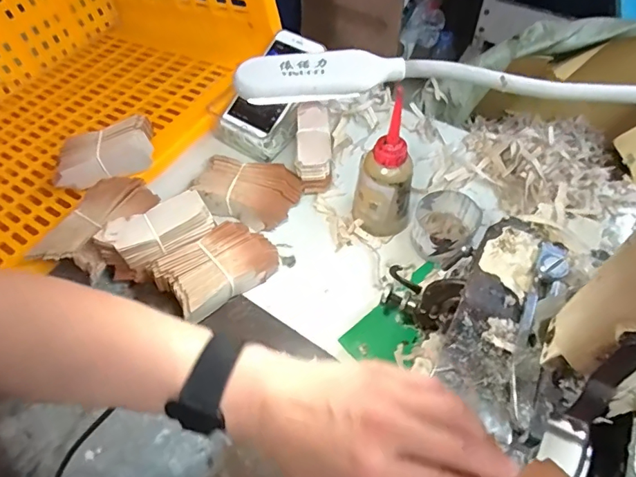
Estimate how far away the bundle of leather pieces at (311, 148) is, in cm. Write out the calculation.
Edge pixels: (315, 103), (310, 193)
Physical size ~ 11.4 cm
Size in the image = sqrt((315 - 310)**2 + (193 - 103)**2) = 90 px
Focal length ~ 470 px
Depth = focal length * physical size / size in the image = 470 * 11.4 / 90 = 59.5 cm
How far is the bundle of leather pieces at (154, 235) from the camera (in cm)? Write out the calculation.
Edge pixels: (107, 264), (200, 197)
Physical size ~ 12.0 cm
Size in the image = sqrt((200 - 107)**2 + (264 - 197)**2) = 115 px
Depth = focal length * physical size / size in the image = 470 * 12.0 / 115 = 49.0 cm
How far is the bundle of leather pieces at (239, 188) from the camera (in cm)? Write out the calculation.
Edge pixels: (201, 171), (294, 206)
Physical size ~ 12.0 cm
Size in the image = sqrt((294 - 201)**2 + (206 - 171)**2) = 99 px
Depth = focal length * physical size / size in the image = 470 * 12.0 / 99 = 57.0 cm
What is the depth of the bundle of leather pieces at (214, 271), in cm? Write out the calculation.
Edge pixels: (162, 291), (257, 233)
Physical size ~ 12.0 cm
Size in the image = sqrt((257 - 162)**2 + (291 - 233)**2) = 111 px
Depth = focal length * physical size / size in the image = 470 * 12.0 / 111 = 50.8 cm
